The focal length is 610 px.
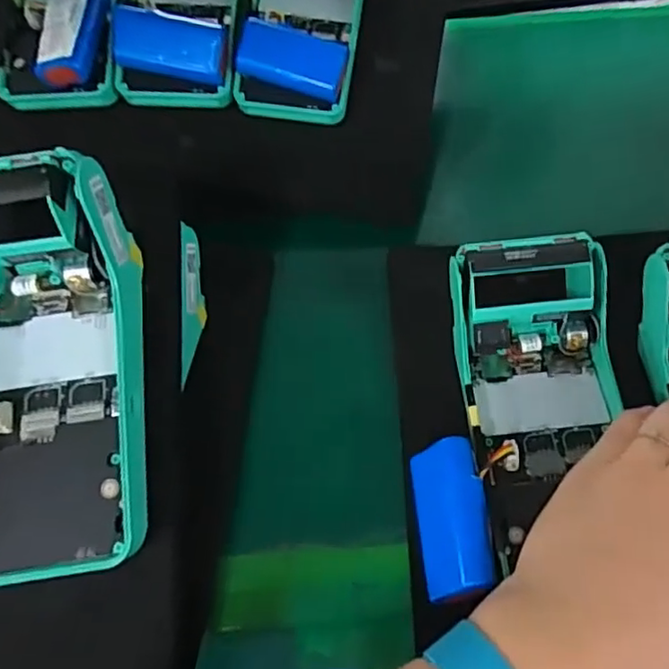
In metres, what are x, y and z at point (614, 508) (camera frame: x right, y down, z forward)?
(0.113, 0.070, 0.234)

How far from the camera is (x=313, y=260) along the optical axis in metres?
0.409

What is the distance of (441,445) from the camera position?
281 millimetres

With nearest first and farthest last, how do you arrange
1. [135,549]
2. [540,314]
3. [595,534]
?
1. [595,534]
2. [135,549]
3. [540,314]

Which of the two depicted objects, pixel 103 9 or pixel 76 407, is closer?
pixel 76 407

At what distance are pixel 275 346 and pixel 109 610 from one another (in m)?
0.159

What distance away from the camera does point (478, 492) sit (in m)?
0.268

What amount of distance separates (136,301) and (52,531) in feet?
0.359

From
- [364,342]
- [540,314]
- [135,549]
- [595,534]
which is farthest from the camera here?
[364,342]

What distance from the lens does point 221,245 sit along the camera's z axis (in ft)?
1.315

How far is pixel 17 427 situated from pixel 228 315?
5.08 inches

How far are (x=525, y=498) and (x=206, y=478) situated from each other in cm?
15.4

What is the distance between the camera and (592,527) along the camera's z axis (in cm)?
23.3

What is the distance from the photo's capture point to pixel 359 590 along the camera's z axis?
0.288m

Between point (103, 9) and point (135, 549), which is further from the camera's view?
point (103, 9)

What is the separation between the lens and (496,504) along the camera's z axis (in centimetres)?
27.5

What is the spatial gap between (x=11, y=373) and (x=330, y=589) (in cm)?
17.5

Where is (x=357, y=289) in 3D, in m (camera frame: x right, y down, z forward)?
(0.017, -0.029, 0.398)

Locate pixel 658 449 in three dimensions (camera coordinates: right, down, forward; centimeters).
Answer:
(13.6, 4.8, 24.0)

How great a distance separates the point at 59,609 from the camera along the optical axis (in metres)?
0.285

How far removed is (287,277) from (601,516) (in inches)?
9.49

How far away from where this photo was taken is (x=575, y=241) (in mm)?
291
